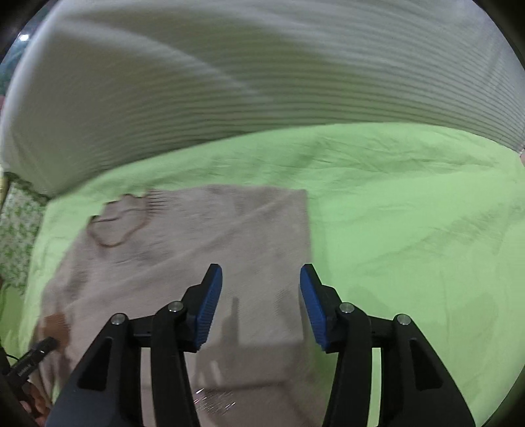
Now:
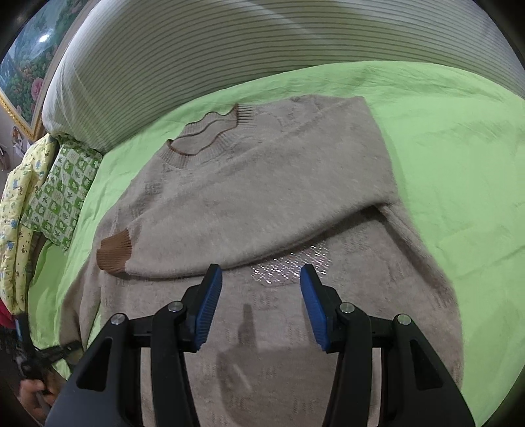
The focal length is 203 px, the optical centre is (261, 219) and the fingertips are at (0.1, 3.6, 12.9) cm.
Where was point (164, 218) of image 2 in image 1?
[94, 314]
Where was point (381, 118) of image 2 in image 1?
[325, 221]
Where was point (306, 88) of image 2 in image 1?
[231, 171]
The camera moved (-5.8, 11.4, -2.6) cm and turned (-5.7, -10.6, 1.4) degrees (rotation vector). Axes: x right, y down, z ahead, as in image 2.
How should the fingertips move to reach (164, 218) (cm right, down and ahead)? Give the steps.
Match in image 1: (94, 314)
Lens distortion: too large to triangulate
Depth: about 24.0 cm
Right of the camera: about -12.4 cm
Down from the camera: about -0.1 cm
From the fingertips = (right, down, depth) - fingertips = (-12.4, -0.1, 24.0) - (0.1, 3.6, 12.9) = (-12.5, -3.7, 11.1) cm
If I closed now, would that point be between the fingertips? no
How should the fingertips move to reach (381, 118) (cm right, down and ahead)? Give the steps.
Match in image 1: (325, 221)
Lens distortion: too large to triangulate
Depth: about 20.1 cm
Right of the camera: about 15.3 cm
Down from the camera: about -12.8 cm
From the fingertips = (right, down, depth) - fingertips = (15.3, -12.8, 20.1) - (0.1, 3.6, 12.9) = (15.2, -16.4, 7.2) cm
If I closed now, would that point be between the fingertips? no
